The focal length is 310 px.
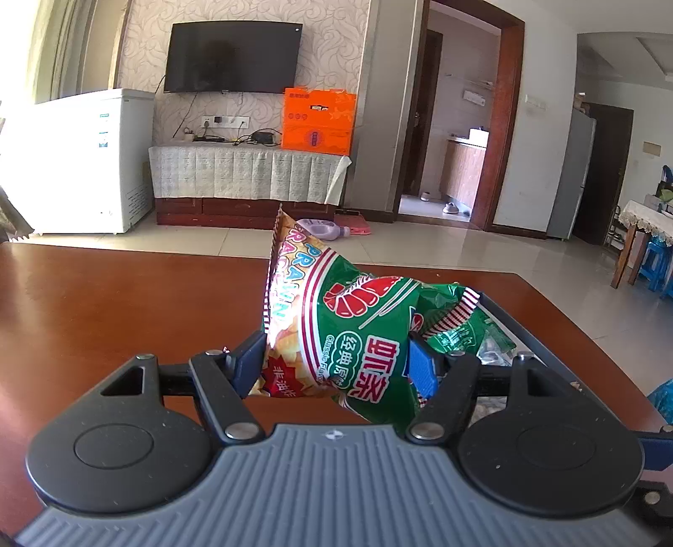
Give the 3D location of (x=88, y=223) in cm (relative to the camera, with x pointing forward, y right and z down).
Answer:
(147.2, -151.4, -25.0)

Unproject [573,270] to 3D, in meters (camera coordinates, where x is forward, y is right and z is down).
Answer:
(2.097, 2.003, 0.057)

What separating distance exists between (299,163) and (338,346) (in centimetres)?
175.9

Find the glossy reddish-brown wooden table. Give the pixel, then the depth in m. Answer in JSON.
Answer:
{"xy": [126, 303], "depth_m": 0.342}

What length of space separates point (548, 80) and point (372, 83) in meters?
1.852

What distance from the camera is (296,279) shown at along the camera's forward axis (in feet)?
0.434

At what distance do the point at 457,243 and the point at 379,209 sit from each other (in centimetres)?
65.3

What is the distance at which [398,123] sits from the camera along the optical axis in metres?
2.114

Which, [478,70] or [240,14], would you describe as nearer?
[240,14]

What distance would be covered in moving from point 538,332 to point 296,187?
1.623 meters

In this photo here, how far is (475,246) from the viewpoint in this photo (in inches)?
86.93

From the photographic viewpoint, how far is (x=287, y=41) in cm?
171.5

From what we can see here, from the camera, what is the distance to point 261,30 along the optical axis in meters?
1.643

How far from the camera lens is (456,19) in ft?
9.148

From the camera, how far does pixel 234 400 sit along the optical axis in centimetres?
7.5

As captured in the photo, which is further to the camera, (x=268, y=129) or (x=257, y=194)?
(x=268, y=129)

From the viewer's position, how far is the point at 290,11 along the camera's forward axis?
166.9 cm

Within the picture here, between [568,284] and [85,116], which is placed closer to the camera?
[85,116]
